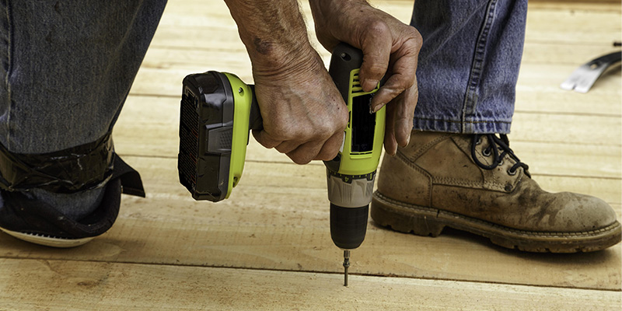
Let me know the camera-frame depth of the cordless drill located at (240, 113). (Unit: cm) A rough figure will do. About 100 cm.
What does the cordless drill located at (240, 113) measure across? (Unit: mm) About 215 mm.
